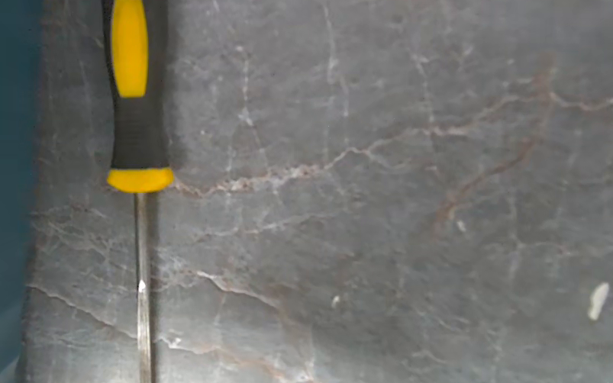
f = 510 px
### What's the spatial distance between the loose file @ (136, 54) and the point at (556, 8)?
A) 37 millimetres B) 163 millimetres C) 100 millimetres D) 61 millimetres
C)

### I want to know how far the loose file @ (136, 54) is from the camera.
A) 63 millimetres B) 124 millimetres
B)

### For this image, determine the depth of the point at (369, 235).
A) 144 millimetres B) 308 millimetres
A)

